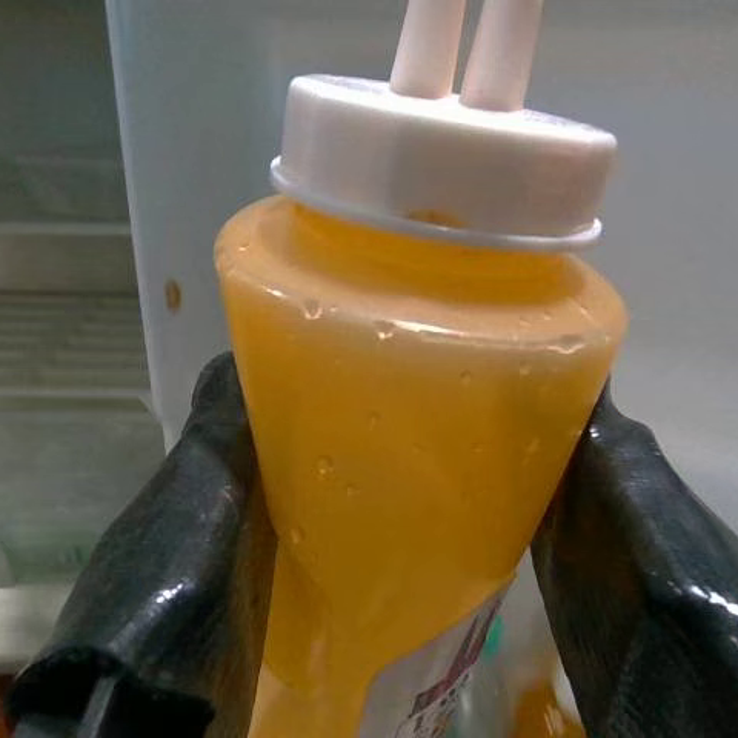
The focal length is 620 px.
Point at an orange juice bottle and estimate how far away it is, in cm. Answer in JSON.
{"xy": [423, 334], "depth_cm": 5.7}
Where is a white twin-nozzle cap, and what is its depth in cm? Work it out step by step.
Position in the image: (402, 154)
Endpoints: (289, 88), (614, 138)
Span in pixels = √((614 − 289)² + (138 − 88)²) = 329 px
Physical span ≈ 3.3 cm
Distance from the camera = focal length × physical span ÷ span in pixels = 620 × 3.3 ÷ 329 = 6.2 cm
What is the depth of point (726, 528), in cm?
6.1
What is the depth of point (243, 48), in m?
0.246
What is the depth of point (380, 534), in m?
0.069
